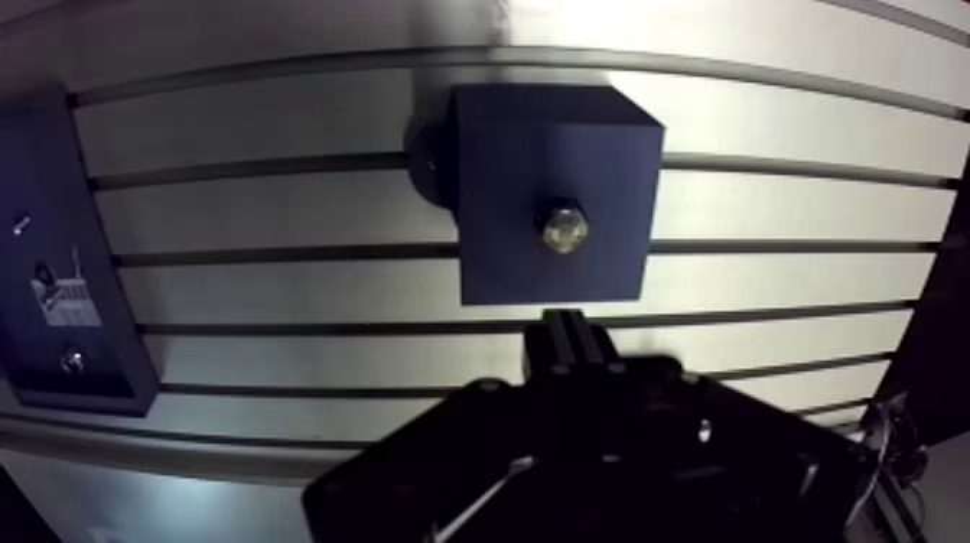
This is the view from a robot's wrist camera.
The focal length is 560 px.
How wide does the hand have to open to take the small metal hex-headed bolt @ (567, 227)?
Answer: Close to 1.7 cm.
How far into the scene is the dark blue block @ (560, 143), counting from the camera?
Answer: 18.6 cm, roughly.
